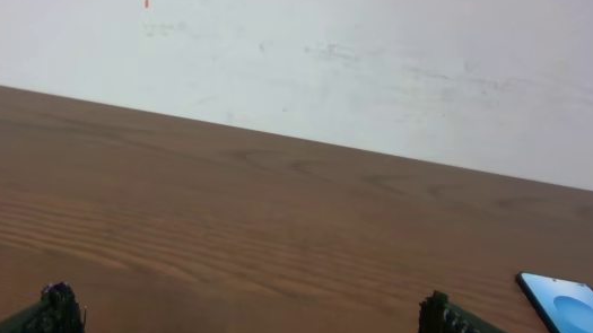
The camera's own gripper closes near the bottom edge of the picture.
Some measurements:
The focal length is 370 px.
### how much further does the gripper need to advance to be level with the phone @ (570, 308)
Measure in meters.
Something like 0.197 meters.

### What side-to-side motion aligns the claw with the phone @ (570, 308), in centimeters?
Roughly 31.4 centimeters right.

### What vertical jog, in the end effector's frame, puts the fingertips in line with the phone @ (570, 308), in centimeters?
It's 18.9 centimeters down in the gripper's frame.

